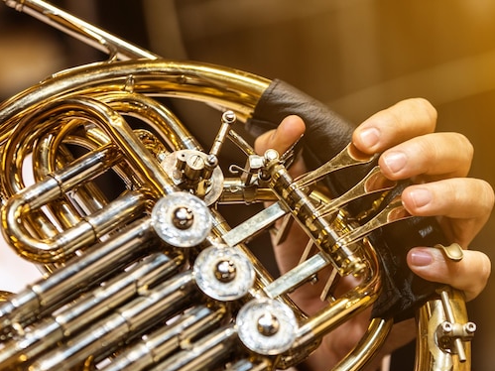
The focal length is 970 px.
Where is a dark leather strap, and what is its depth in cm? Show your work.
Pixel: (321, 152)
Opposite edges: (274, 80), (427, 299)
Apparent size = √((427 − 274)² + (299 − 80)²) = 267 px
Physical size ≈ 11.5 cm
Distance = focal length × physical size / apparent size = 970 × 11.5 / 267 = 41.8 cm
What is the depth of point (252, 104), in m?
0.433
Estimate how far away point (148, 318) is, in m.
0.354
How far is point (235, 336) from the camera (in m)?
0.352
